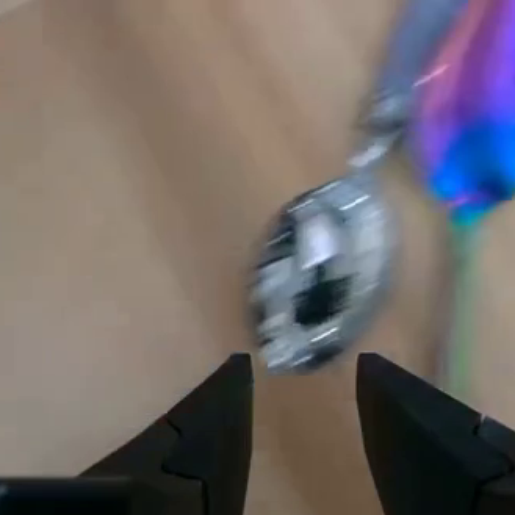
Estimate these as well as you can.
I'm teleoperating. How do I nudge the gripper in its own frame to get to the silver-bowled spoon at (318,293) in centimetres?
0.4 cm to the right; 0.4 cm up; 3.5 cm forward.
